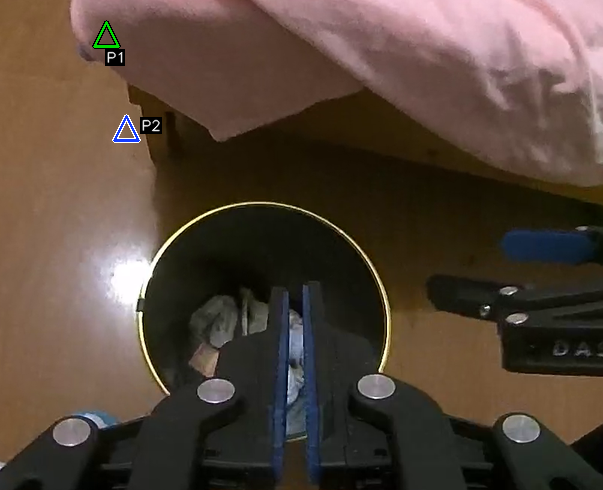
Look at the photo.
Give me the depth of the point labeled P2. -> Approx. 29.6 inches
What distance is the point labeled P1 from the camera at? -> Approx. 13.7 inches
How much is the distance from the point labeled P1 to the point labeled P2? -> Approx. 16.8 inches
